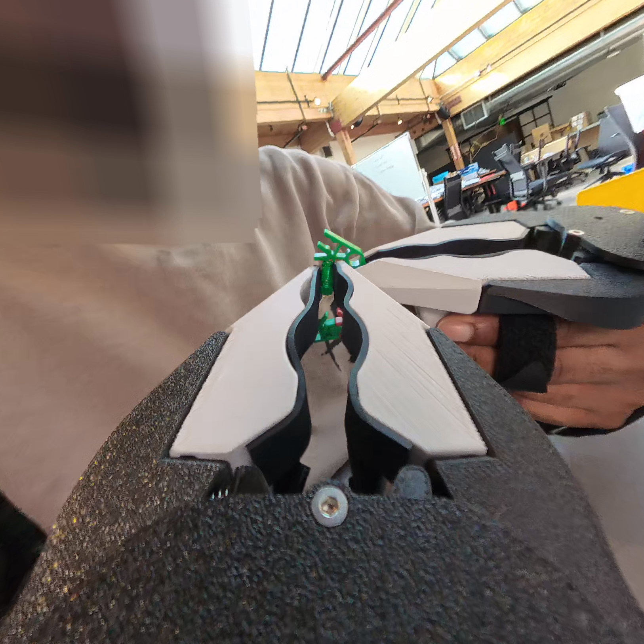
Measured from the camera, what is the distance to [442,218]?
3.638m

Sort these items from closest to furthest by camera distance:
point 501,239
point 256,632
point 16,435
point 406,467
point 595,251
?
point 256,632
point 406,467
point 595,251
point 501,239
point 16,435

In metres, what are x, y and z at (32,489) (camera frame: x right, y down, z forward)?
(-0.169, 0.097, 0.198)

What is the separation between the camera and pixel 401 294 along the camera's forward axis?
0.458 feet

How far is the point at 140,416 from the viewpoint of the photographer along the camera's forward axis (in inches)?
2.88

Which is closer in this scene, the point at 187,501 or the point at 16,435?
the point at 187,501

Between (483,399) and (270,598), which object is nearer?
(270,598)

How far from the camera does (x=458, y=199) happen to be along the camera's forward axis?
11.700 ft

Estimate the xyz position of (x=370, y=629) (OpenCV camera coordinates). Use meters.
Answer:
(0.006, 0.038, 0.042)

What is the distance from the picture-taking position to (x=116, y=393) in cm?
21.0

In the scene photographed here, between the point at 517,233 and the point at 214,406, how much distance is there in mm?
160

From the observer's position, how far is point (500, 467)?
6.3cm

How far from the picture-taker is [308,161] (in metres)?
0.355

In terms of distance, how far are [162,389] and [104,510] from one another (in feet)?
0.088

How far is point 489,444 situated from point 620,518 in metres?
0.167

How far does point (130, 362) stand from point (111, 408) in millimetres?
29

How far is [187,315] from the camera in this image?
23.9cm

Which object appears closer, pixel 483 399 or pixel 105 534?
pixel 105 534

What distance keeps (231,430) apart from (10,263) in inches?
8.82

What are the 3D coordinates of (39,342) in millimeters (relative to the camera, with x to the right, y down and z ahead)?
(-168, 12, 197)

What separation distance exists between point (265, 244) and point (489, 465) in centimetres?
26.7

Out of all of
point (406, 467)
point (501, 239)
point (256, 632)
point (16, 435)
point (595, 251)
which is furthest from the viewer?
point (16, 435)

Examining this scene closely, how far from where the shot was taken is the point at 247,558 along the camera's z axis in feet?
0.159
